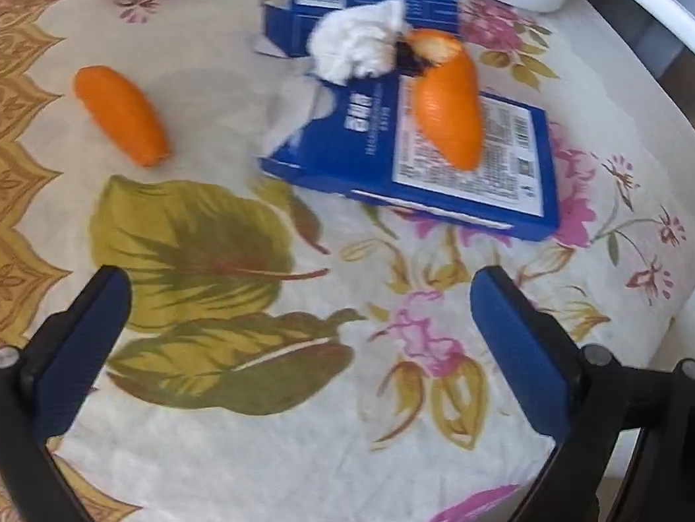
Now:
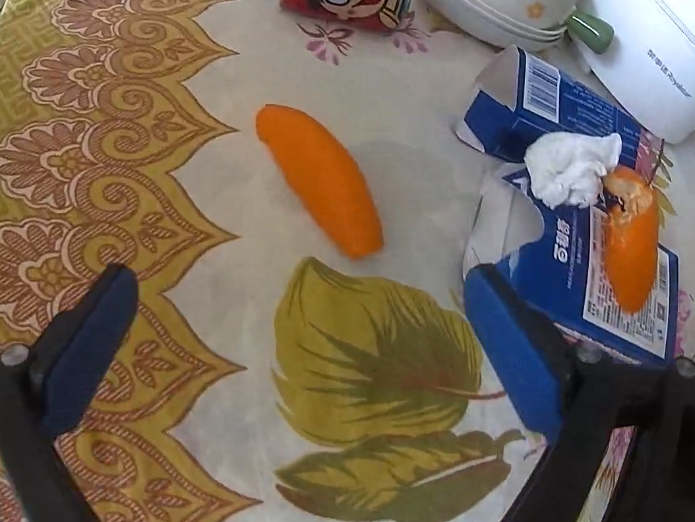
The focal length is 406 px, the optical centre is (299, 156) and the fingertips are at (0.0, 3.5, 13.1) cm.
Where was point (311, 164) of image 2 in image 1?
[110, 104]
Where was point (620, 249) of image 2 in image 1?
[429, 106]
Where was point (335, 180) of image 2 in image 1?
[122, 109]
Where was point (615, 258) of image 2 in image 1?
[427, 117]
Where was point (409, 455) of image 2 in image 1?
[224, 338]
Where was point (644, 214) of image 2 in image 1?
[449, 66]
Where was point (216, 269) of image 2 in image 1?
[47, 200]
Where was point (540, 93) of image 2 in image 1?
out of view
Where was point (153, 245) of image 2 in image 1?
[5, 194]
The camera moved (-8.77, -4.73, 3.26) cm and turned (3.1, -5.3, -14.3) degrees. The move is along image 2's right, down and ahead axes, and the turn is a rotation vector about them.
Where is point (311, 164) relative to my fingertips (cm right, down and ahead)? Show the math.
Same point in image 1: (110, 104)
Lens distortion: too large to triangulate
Depth by eye ≈ 19.4 cm
Right of the camera = (x - centre x) × depth / focal length = (311 - 299) × 19.4 / 406 = 0.6 cm
Down from the camera = (y - centre y) × depth / focal length = (164 - 156) × 19.4 / 406 = 0.4 cm
From the fingertips = (right, down, depth) - fingertips = (0.6, 0.4, 19.4) - (0.0, 3.5, 13.1) = (0.6, -3.1, 6.3) cm
Between the fingers? no
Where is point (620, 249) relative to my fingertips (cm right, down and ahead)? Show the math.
Same point in image 1: (429, 106)
Lens distortion: too large to triangulate
Depth by eye ≈ 16.2 cm
Right of the camera ≈ 17.1 cm
Down from the camera ≈ 5.0 cm
From the fingertips = (right, down, depth) - fingertips = (17.1, 5.0, 16.2) - (0.0, 3.5, 13.1) = (17.1, 1.5, 3.1) cm
Between the fingers? no
